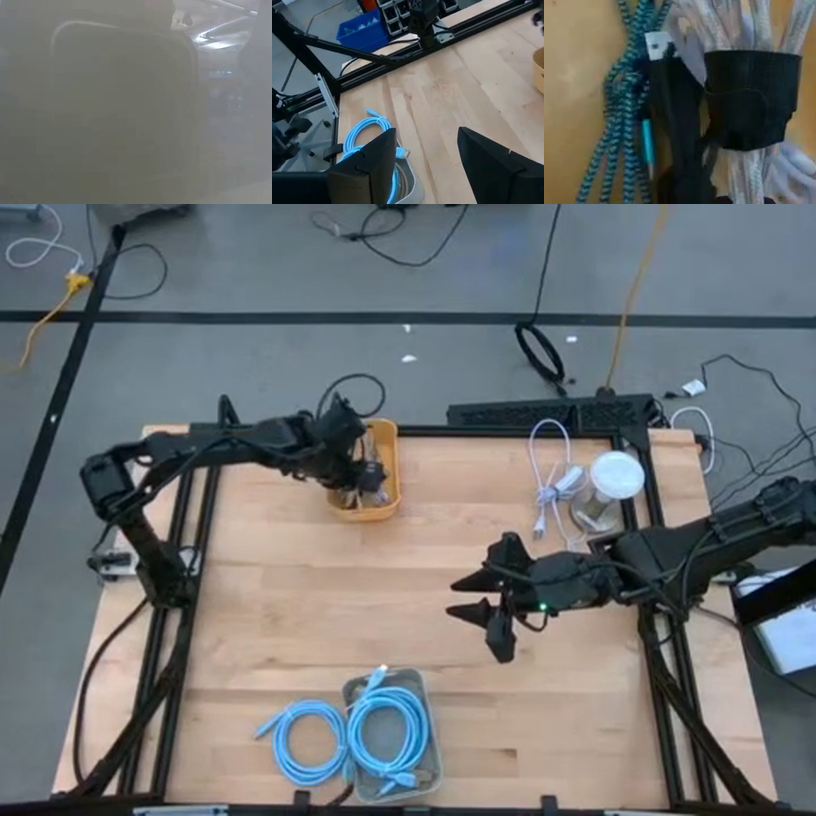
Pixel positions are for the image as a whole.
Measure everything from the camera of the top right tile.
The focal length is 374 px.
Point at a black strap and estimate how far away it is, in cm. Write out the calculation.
Location: (751, 99)
Edge pixels: (752, 49), (752, 149)
Apparent size = 149 - 49 = 100 px
Actual size ≈ 2.3 cm
Depth = focal length · actual size / apparent size = 374 · 2.3 / 100 = 8.6 cm
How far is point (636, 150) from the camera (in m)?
0.148
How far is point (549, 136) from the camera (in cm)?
14.7
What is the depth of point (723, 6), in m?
0.093
